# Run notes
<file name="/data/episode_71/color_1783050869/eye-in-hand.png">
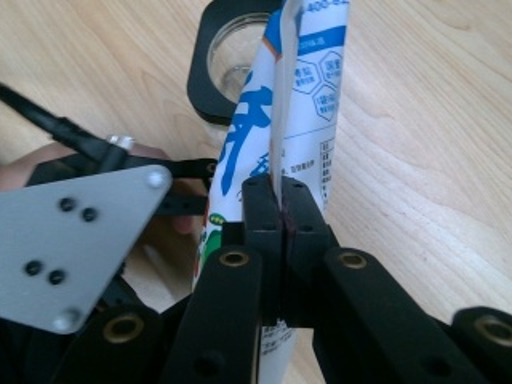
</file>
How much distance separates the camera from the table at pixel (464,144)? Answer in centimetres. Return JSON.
{"answer_cm": 26.9}
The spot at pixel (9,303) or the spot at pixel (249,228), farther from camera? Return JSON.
{"answer": "spot at pixel (9,303)"}
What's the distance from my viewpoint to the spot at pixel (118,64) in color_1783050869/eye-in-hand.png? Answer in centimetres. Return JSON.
{"answer_cm": 27.9}
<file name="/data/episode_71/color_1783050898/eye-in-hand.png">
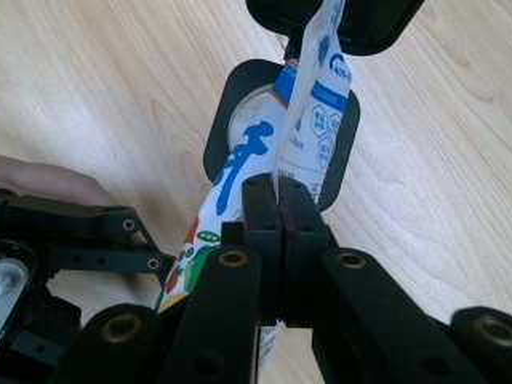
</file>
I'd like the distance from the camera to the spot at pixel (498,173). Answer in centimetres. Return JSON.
{"answer_cm": 27.3}
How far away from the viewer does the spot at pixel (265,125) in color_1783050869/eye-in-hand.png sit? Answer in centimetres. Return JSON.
{"answer_cm": 12.3}
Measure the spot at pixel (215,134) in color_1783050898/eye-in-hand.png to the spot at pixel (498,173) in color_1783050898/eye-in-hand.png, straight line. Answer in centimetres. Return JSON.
{"answer_cm": 22.8}
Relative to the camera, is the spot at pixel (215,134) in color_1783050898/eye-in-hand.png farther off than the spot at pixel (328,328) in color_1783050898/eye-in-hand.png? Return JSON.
{"answer": true}
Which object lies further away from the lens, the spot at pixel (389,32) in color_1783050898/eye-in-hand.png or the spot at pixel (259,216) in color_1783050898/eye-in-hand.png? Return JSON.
{"answer": "spot at pixel (389,32) in color_1783050898/eye-in-hand.png"}
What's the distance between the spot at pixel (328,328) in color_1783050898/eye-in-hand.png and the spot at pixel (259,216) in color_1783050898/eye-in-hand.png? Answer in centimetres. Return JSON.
{"answer_cm": 3.0}
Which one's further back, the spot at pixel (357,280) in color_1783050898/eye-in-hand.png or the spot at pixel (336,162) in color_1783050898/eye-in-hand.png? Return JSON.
{"answer": "spot at pixel (336,162) in color_1783050898/eye-in-hand.png"}
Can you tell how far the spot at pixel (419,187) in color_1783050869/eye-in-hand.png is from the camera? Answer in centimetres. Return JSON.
{"answer_cm": 26.5}
